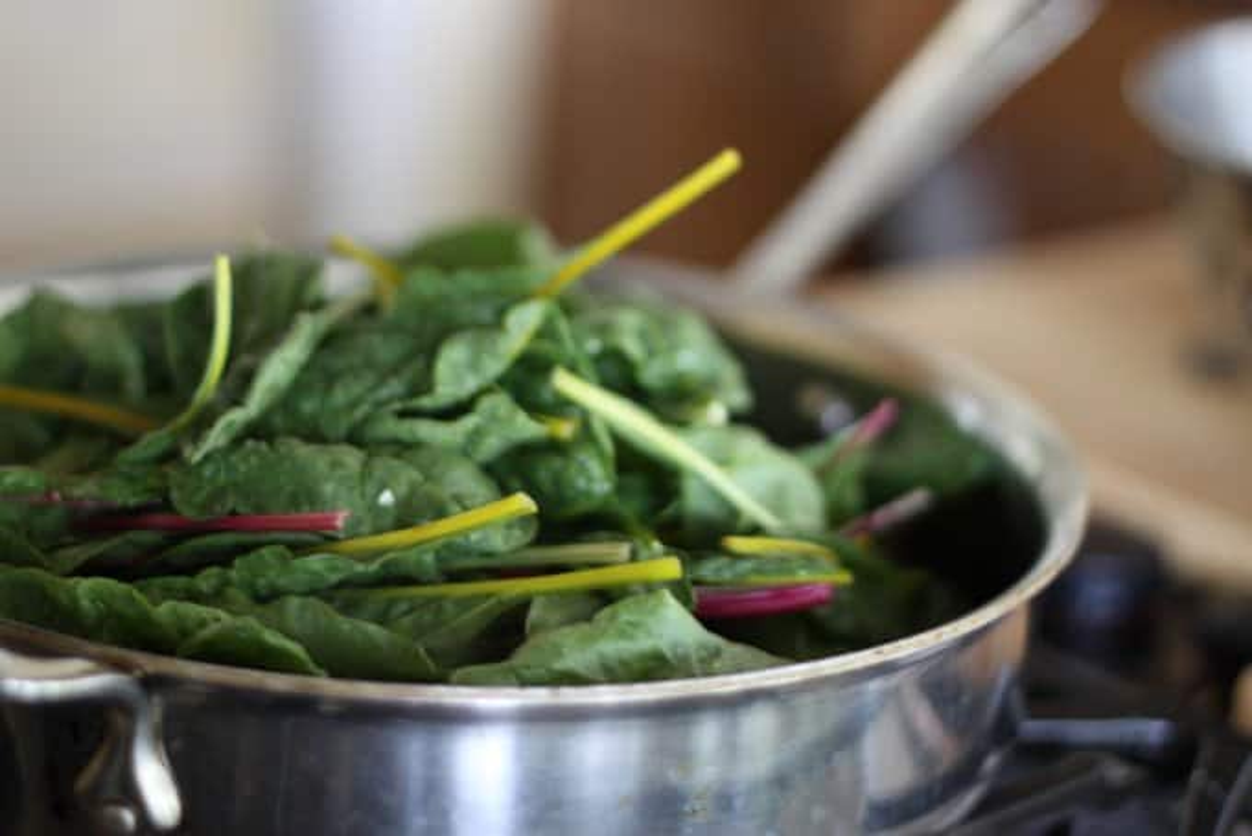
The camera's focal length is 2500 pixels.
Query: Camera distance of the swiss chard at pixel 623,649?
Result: Approx. 578 mm.
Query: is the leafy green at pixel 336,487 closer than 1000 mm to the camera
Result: Yep.
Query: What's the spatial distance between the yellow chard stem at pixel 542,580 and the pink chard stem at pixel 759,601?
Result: Approx. 60 mm.
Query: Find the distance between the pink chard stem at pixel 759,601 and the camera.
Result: Approx. 623 mm.
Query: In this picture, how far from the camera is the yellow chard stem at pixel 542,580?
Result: Approx. 597 mm.
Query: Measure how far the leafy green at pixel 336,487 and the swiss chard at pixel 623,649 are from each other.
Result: Approx. 81 mm.
